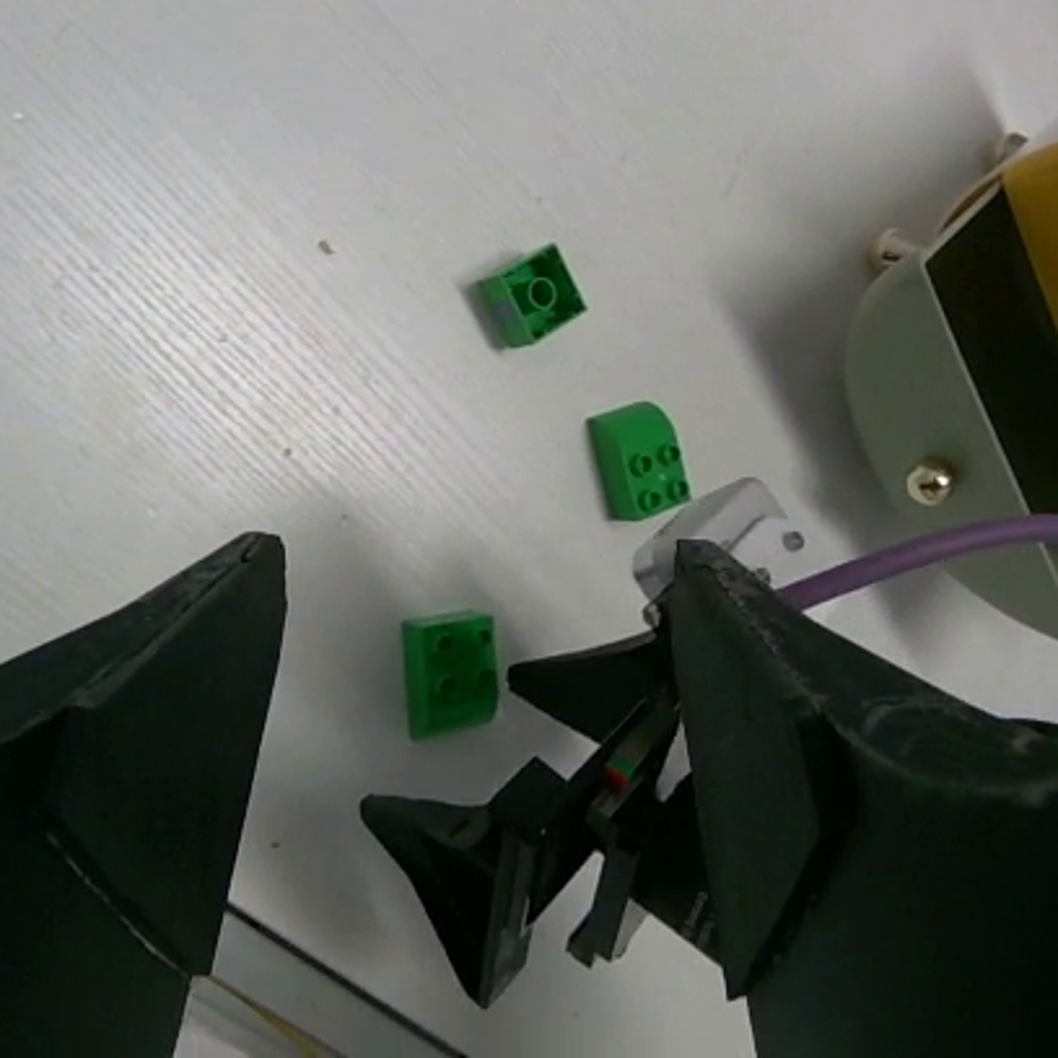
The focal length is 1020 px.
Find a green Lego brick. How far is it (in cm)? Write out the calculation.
Pixel: (452, 670)
Opposite edges: (446, 616), (455, 729)
Size in the image = sqrt((455 - 446)**2 + (729 - 616)**2) = 113 px
Real size ~ 4.5 cm
Distance from the camera = focal length * real size / size in the image = 1020 * 4.5 / 113 = 40.6 cm
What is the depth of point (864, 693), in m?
0.087
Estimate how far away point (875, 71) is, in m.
0.554
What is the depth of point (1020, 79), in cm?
62.3
